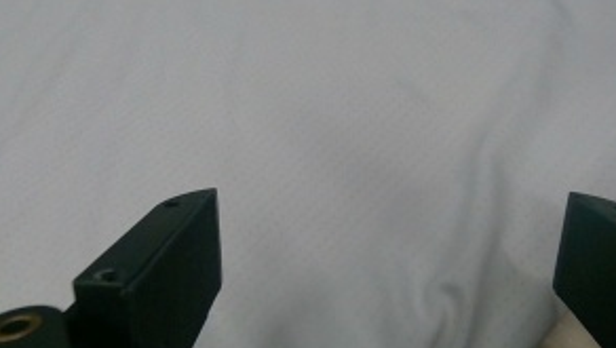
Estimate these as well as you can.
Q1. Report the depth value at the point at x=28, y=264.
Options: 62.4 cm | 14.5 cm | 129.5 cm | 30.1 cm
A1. 14.5 cm

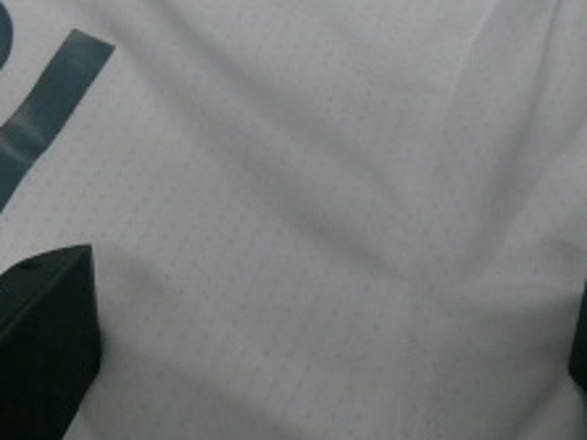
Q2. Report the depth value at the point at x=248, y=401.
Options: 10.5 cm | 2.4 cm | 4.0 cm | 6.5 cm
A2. 10.5 cm

